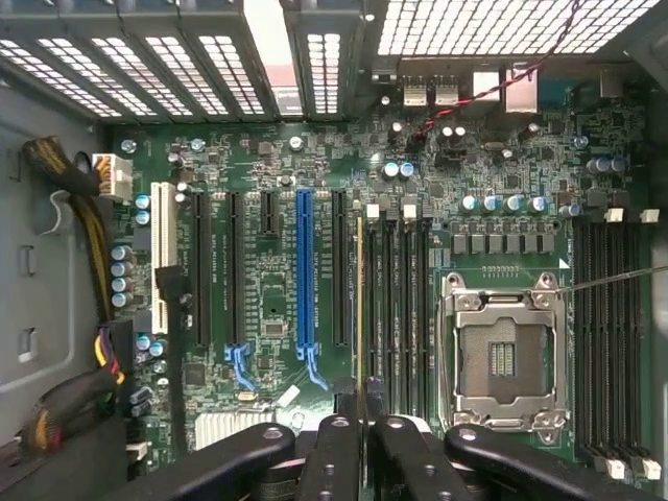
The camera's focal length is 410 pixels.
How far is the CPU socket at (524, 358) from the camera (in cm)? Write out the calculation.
True span ≈ 6.8 cm
Edges: (453, 360), (566, 357)
Span in pixels = sqrt((566 - 453)^2 + (360 - 357)^2) = 113 px
Distance from the camera = focal length * true span / span in pixels = 410 * 6.8 / 113 = 24.7 cm
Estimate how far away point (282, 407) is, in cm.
24.5
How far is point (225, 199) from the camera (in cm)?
23.7
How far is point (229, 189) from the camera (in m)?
0.245
